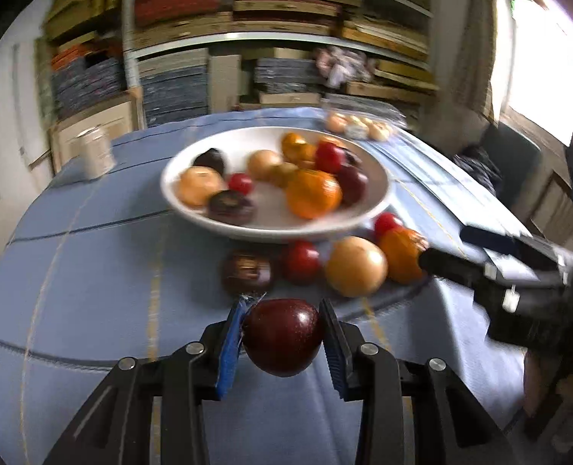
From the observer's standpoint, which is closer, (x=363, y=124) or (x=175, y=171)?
(x=175, y=171)

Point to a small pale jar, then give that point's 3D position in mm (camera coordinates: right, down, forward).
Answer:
(93, 152), at (-322, -141, 275)

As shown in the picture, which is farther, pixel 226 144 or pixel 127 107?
pixel 127 107

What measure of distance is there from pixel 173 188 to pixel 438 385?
247 mm

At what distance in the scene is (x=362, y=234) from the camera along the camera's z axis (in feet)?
0.719

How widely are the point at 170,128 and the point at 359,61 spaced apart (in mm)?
1211

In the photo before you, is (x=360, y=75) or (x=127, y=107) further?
(x=360, y=75)

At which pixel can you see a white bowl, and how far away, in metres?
(300, 231), 0.164 metres

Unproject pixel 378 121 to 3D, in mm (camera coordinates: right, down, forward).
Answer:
(204, -248, 450)

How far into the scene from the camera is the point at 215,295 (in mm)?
165

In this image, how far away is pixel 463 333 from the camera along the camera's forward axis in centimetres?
13.9

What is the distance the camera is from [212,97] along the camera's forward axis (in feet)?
3.681

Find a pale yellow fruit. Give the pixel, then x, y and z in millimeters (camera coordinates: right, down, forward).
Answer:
(355, 266), at (47, 22, 153)

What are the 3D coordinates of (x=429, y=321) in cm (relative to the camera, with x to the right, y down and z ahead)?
(11.2, 6.8, 14.8)

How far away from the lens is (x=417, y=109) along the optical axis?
4.344 feet

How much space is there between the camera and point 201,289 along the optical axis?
0.550 ft

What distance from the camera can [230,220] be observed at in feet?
0.614

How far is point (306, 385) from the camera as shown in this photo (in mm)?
119

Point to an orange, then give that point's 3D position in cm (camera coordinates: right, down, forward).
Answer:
(401, 254), at (8.7, 1.6, 16.2)

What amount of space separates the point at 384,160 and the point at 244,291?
13.13 inches

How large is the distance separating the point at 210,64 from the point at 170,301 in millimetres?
1326

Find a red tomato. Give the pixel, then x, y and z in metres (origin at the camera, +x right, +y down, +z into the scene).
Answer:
(300,262), at (0.010, 0.021, 0.163)

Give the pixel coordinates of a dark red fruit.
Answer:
(281, 336)
